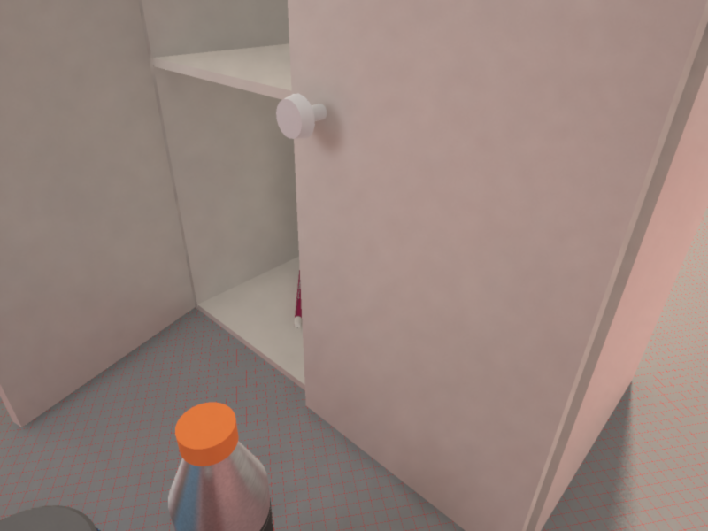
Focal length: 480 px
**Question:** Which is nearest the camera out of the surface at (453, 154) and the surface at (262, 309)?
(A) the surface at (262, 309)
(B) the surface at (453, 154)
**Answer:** (B)

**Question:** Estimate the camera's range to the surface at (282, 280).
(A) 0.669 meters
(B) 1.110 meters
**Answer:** (A)

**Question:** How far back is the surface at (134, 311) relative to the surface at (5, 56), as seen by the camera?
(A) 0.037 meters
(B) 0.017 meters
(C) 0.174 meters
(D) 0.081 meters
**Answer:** (C)

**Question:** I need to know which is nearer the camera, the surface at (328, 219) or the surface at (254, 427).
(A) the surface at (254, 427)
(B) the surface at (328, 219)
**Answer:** (B)

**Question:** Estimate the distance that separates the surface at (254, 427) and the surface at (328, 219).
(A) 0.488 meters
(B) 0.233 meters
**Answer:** (B)

